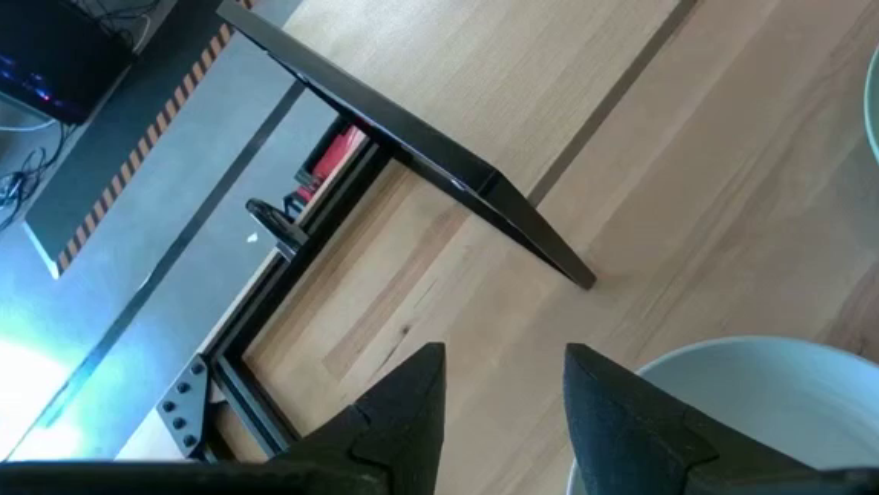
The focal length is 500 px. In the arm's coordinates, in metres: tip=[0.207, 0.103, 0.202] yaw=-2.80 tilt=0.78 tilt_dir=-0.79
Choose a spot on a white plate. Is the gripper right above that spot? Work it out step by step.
White plate: pixel (815, 400)
Going straight down, the gripper lands at: (622, 423)
Error right in the picture ≈ 0.100 m
Error up in the picture ≈ 0.009 m
Picture right, in the arm's axes = (cos(yaw), sin(yaw)) = (cos(-2.80), sin(-2.80)) = (-0.942, -0.335)
Picture up, in the arm's axes = (-sin(yaw), cos(yaw)) = (0.335, -0.942)
Move = error right × picture right + error up × picture up = 0.100 × (-0.942, -0.335) + 0.009 × (0.335, -0.942) = (-0.091, -0.042) m
New position = tip + move = (0.207, 0.103) + (-0.091, -0.042) = (0.116, 0.061) m
Distance to move = √((-0.091)² + (-0.042)²) = 0.100 m
Lined up (within 0.02 m)? 0.100 ≥ 0.02, so no
